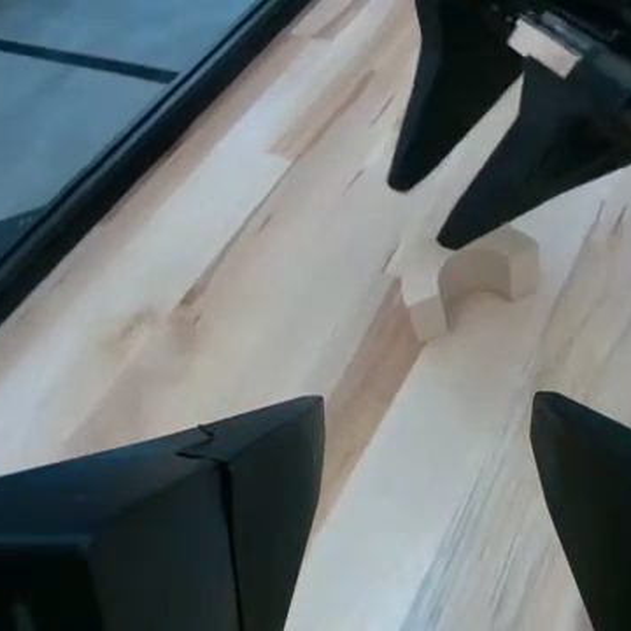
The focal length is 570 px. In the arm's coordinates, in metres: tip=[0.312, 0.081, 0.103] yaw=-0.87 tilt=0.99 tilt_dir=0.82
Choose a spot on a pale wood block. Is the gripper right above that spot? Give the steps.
Pale wood block: pixel (472, 284)
Going straight down, the gripper lands at: (461, 563)
Gap right in the image: about 0.016 m
Gap up in the image: about 0.121 m
Image right, in the arm's axes = (cos(yaw), sin(yaw)) = (cos(-0.87), sin(-0.87)) = (0.645, -0.764)
Image up, in the arm's axes = (-sin(yaw), cos(yaw)) = (0.764, 0.645)
Move = gap right * image right + gap up * image up = 0.016 * (0.645, -0.764) + 0.121 * (0.764, 0.645) = (0.103, 0.066) m
Goal = tip + move = (0.312, 0.081) + (0.103, 0.066) = (0.415, 0.147) m
Length of the move = sqrt(0.103^2 + 0.066^2) = 0.122 m
Lined up (within 0.02 m)? 0.122 >= 0.02, so no
